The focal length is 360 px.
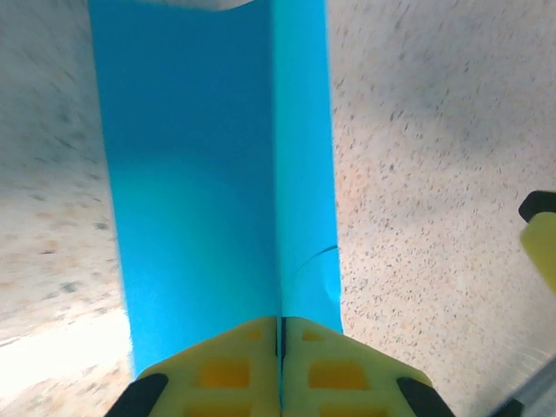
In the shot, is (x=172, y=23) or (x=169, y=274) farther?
(x=169, y=274)

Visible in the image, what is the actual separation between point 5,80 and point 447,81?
251mm

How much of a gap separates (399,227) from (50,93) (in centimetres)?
21.2

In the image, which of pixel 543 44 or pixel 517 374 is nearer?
pixel 543 44

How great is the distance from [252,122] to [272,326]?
0.112 metres

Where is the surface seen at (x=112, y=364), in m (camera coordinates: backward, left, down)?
(-0.153, 0.071, 0.067)

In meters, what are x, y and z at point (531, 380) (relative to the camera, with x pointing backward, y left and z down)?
(-0.467, -0.332, 0.225)

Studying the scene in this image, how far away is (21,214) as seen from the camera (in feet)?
0.410

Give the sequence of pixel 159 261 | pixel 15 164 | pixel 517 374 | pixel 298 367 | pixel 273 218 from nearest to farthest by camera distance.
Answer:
pixel 298 367, pixel 15 164, pixel 159 261, pixel 273 218, pixel 517 374

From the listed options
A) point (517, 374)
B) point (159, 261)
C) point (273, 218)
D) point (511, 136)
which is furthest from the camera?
point (517, 374)

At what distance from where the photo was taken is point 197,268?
16.9 centimetres

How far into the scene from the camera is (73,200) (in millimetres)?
133

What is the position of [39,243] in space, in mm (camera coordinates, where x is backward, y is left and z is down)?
(-129, 87, 13)

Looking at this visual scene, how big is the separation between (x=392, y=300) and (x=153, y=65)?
216 mm

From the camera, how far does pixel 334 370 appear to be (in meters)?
0.071

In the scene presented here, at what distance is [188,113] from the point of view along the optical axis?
0.152 meters

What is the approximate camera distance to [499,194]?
1.060ft

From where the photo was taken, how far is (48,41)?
0.393 feet

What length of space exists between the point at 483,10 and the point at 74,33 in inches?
10.72

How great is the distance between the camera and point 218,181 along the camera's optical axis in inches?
6.57

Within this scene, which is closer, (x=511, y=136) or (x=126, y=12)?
(x=126, y=12)

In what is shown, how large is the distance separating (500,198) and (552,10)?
17.3 centimetres

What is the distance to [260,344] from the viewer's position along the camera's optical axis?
75 mm
